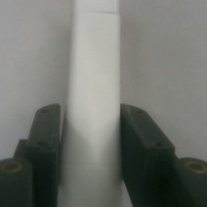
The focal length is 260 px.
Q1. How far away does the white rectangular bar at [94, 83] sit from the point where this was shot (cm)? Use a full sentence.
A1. The distance between the lens and the white rectangular bar at [94, 83] is 8.4 centimetres.

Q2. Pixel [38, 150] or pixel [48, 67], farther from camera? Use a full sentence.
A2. Depth comparison of pixel [38, 150] and pixel [48, 67]: the farther is pixel [48, 67].

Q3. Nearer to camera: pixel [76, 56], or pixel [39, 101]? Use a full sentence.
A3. From the camera's viewpoint, the closer of pixel [76, 56] and pixel [39, 101] is pixel [76, 56].

